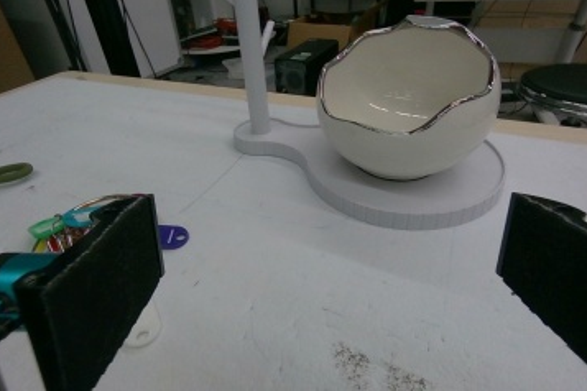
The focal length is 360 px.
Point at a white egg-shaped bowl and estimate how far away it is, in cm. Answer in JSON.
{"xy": [406, 99], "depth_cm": 31.6}
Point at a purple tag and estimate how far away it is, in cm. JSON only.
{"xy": [173, 237], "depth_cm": 26.3}
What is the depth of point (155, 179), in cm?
33.4
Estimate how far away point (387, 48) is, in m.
0.304
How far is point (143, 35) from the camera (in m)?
2.196
